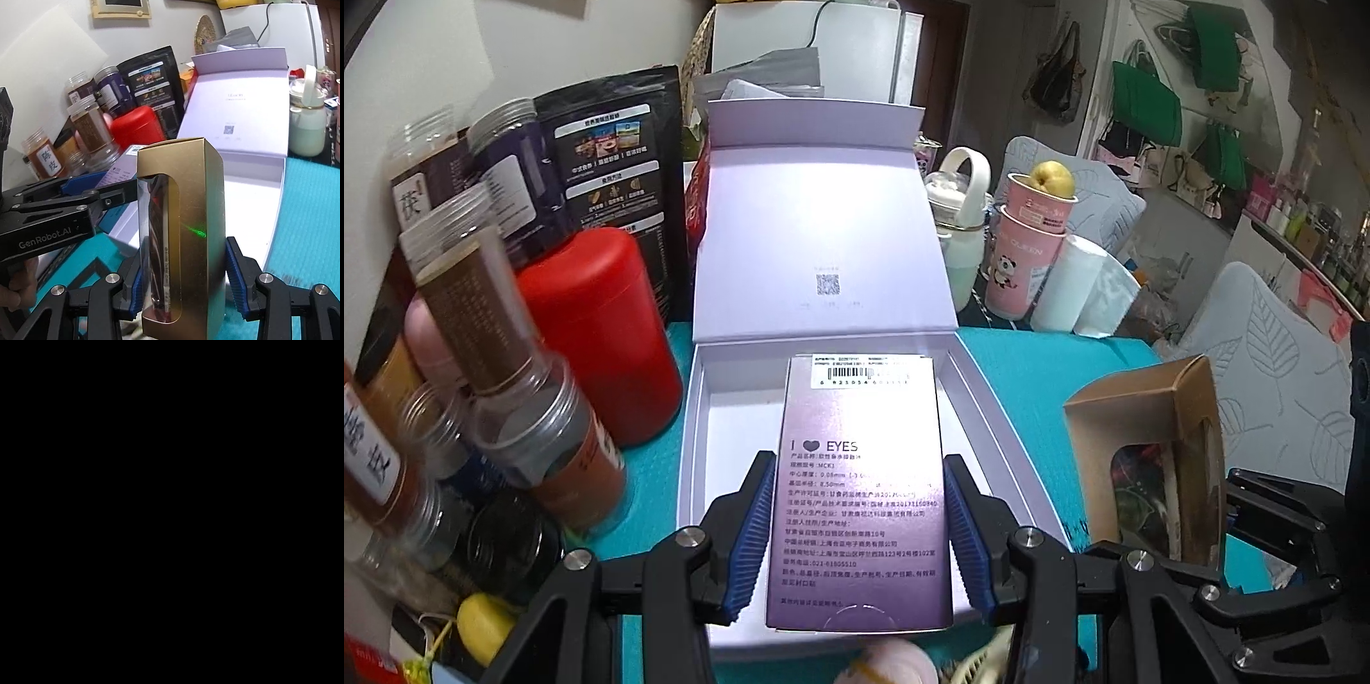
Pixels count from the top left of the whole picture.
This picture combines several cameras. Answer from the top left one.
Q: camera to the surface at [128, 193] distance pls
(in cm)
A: Along the camera's viewing axis, the surface at [128, 193] is 15.2 centimetres out.
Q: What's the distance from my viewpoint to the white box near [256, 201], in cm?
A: The range from the camera to the white box near [256, 201] is 29.0 centimetres.
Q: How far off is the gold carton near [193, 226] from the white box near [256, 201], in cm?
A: As the crow flies, the white box near [256, 201] to the gold carton near [193, 226] is 24.6 centimetres.
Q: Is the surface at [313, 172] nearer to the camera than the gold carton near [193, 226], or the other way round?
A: In the depth comparison of the gold carton near [193, 226] and the surface at [313, 172], the closer one is the gold carton near [193, 226].
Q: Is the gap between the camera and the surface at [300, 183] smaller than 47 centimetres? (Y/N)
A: Y
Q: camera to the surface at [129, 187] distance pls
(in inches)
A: The surface at [129, 187] appears at a camera distance of 6.0 inches.
